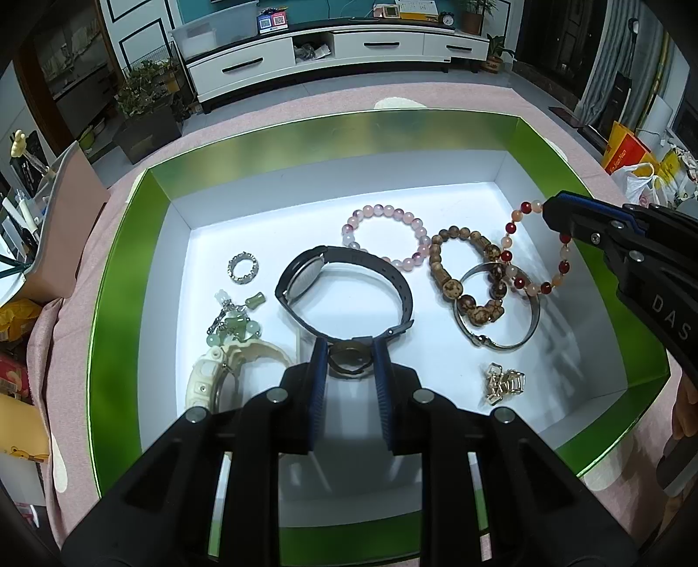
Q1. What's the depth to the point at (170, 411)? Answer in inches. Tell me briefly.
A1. Estimated at 4.7 inches.

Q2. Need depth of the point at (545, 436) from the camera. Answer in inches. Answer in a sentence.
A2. It's 4.3 inches away.

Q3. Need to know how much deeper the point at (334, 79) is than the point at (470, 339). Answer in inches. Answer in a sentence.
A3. That's about 46.6 inches.

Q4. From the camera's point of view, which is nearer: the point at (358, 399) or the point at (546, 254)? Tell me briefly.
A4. the point at (358, 399)

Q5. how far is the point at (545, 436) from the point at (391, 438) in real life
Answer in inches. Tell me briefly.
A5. Best guess: 5.0 inches.

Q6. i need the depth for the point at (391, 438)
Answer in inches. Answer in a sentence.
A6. It's 2.7 inches away.

